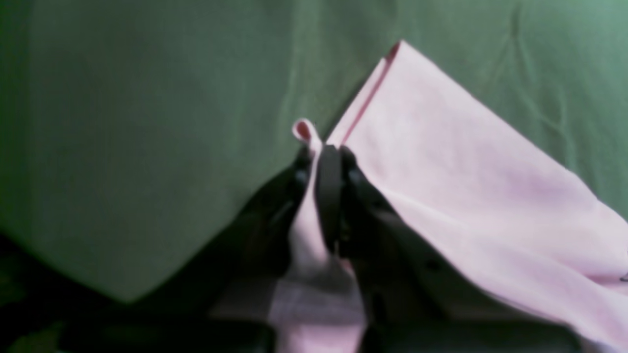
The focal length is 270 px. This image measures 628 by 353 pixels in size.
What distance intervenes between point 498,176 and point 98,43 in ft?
0.749

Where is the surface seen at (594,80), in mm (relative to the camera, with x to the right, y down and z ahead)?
(192, -69, 182)

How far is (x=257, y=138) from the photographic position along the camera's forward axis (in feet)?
0.475

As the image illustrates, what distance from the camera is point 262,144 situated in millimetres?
145

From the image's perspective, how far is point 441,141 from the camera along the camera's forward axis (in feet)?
0.487

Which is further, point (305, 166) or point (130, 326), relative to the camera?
point (305, 166)

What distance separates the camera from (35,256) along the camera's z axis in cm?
12.5

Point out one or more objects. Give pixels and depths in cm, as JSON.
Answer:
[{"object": "grey-green table", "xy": [123, 123], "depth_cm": 13.5}, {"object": "t-shirt", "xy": [466, 171], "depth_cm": 15.0}]

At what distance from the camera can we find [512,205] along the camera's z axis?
153 millimetres

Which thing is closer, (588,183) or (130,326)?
(130,326)

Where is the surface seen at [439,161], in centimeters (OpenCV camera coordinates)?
(6.7, -1.0, 14.8)

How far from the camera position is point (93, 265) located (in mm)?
128

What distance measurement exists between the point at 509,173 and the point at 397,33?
0.347ft

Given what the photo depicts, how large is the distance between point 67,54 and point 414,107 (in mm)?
184

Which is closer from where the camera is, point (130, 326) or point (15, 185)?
point (130, 326)

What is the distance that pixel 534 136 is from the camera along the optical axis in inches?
6.67

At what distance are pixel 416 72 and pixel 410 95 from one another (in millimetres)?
19

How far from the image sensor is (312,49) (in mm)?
153
